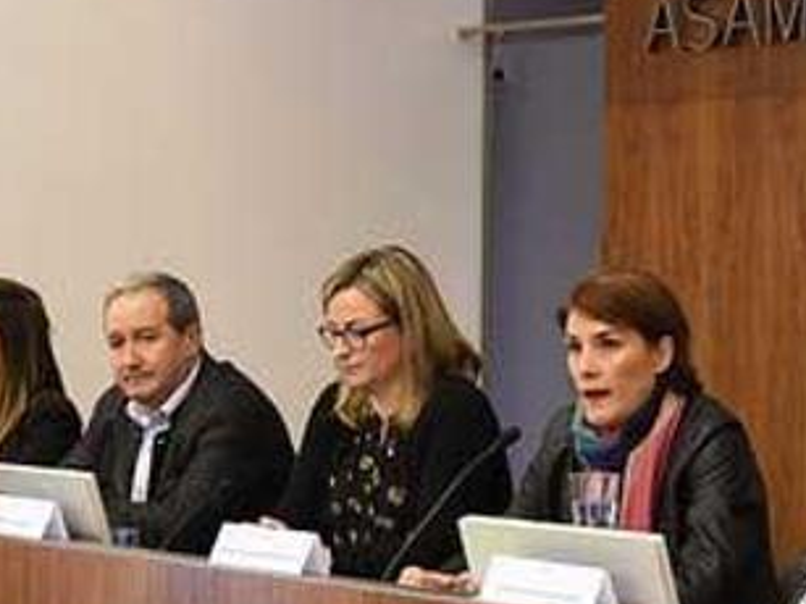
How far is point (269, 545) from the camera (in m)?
2.949
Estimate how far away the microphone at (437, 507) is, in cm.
362.3
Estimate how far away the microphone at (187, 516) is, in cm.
406.2
